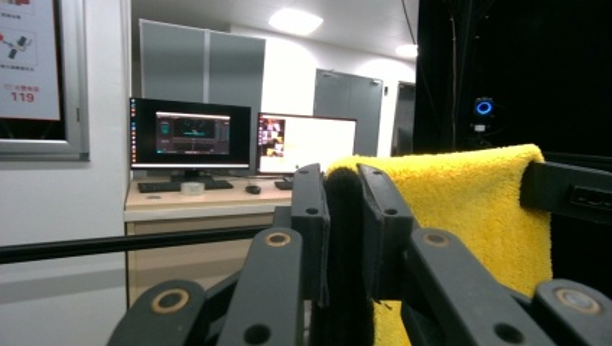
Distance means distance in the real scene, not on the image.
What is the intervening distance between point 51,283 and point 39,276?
45 mm

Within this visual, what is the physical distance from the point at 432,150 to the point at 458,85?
313 mm

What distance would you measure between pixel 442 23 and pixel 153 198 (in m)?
1.487

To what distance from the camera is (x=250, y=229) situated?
43.32 inches

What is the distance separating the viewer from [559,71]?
121.0 cm

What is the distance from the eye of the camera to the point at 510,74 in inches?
54.17

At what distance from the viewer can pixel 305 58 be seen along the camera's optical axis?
485.9 centimetres

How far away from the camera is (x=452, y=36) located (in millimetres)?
1428

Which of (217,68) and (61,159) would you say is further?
(217,68)

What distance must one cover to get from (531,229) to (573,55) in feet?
4.659

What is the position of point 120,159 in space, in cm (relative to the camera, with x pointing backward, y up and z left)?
(-115.5, 5.2, 69.0)

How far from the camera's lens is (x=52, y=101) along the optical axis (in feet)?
3.378

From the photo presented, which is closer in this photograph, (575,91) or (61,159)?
(61,159)

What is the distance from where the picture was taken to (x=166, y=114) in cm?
159.0

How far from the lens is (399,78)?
229.96 inches

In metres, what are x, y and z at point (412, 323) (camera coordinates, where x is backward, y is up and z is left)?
(-0.071, -0.034, -0.024)

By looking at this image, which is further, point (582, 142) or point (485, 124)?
point (485, 124)
